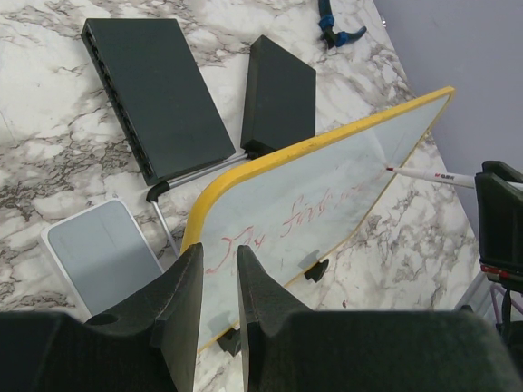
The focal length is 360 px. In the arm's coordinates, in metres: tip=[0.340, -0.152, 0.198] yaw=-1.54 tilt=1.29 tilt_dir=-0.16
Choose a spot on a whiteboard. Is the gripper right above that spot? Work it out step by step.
Whiteboard: at (292, 206)
Going straight down, the gripper lands at: (104, 296)
Gap right in the picture: about 0.066 m
Gap up in the picture: about 0.043 m
Picture right, in the arm's axes = (cos(yaw), sin(yaw)) = (cos(-1.54), sin(-1.54)) = (0.031, -1.000)
Picture up, in the arm's axes = (-sin(yaw), cos(yaw)) = (1.000, 0.031)
Move = gap right * picture right + gap up * picture up = 0.066 * (0.031, -1.000) + 0.043 * (1.000, 0.031) = (0.045, -0.065) m
Goal = tip + move = (0.340, -0.152) + (0.045, -0.065) = (0.385, -0.217) m
Distance to move = sqrt(0.045^2 + (-0.065)^2) = 0.079 m
Lined up (within 0.02 m)? 0.079 >= 0.02, so no
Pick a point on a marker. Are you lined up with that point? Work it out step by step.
Marker: at (439, 177)
Going straight down, the gripper lands at: (104, 296)
Gap right in the picture: about 0.221 m
Gap up in the picture: about 0.097 m
Picture right, in the arm's axes = (cos(yaw), sin(yaw)) = (cos(-1.54), sin(-1.54)) = (0.031, -1.000)
Picture up, in the arm's axes = (-sin(yaw), cos(yaw)) = (1.000, 0.031)
Move = gap right * picture right + gap up * picture up = 0.221 * (0.031, -1.000) + 0.097 * (1.000, 0.031) = (0.104, -0.218) m
Goal = tip + move = (0.340, -0.152) + (0.104, -0.218) = (0.444, -0.370) m
Distance to move = sqrt(0.104^2 + (-0.218)^2) = 0.242 m
Lined up (within 0.02 m)? 0.242 >= 0.02, so no
